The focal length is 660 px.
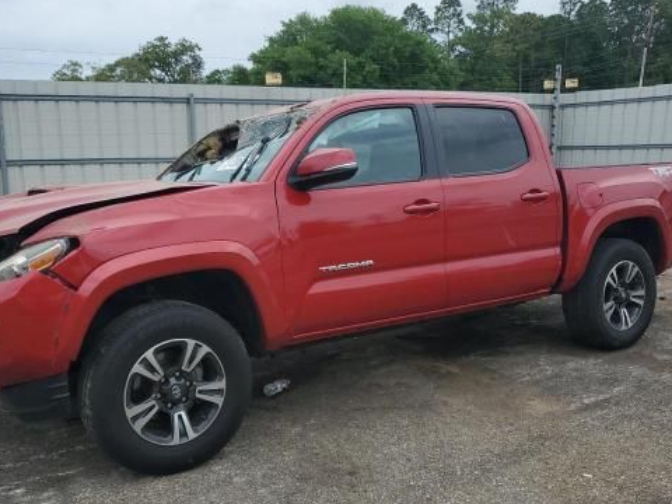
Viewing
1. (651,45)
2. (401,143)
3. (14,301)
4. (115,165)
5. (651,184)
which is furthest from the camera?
(651,45)

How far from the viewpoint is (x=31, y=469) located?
3.17m

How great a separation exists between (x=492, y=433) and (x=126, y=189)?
7.65 feet

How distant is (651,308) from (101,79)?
6981cm

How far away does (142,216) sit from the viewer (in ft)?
9.88

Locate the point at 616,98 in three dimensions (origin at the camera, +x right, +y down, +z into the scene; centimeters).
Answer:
(682, -372, 1677)

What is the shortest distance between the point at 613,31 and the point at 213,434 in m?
82.6

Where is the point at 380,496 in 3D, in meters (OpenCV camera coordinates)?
(0.20, 1.08, 2.89)

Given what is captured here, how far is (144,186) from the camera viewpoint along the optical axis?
3.49m

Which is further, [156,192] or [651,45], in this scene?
[651,45]

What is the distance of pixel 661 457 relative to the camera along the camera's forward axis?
3256mm

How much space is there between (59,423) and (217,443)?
1.19m

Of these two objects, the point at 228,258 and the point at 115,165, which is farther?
the point at 115,165

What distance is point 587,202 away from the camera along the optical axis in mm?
4615

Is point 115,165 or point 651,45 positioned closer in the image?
point 115,165

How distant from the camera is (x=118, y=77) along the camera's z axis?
69.0 m

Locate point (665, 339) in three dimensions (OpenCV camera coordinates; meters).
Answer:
(2.57, 0.69, 5.30)

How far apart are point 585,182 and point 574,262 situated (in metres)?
0.55

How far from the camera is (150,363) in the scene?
9.75 feet

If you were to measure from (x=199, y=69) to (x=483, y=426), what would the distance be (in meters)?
76.1

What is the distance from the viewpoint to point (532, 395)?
13.5 feet

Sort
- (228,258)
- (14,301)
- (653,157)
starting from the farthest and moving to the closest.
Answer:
(653,157), (228,258), (14,301)

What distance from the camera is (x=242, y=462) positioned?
3.24 m
